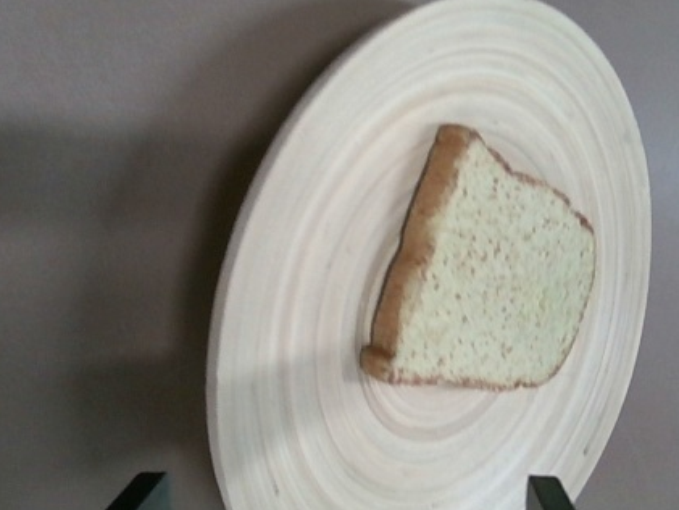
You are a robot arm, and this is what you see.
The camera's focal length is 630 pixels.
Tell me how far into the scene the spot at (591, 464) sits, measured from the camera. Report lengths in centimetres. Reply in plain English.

The spot at (591, 464) lies at roughly 38.6 centimetres from the camera.

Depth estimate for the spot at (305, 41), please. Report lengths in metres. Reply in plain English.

The spot at (305, 41) sits 0.260 metres from the camera.

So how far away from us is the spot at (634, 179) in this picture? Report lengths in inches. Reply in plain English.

The spot at (634, 179) has a depth from the camera of 14.4 inches.

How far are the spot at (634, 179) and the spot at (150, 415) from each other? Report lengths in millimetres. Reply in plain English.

The actual distance between the spot at (634, 179) and the spot at (150, 415) is close to 299 millimetres.

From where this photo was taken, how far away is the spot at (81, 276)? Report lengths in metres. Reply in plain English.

The camera is separated from the spot at (81, 276) by 0.216 metres.

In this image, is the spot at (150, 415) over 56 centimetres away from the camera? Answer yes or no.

No

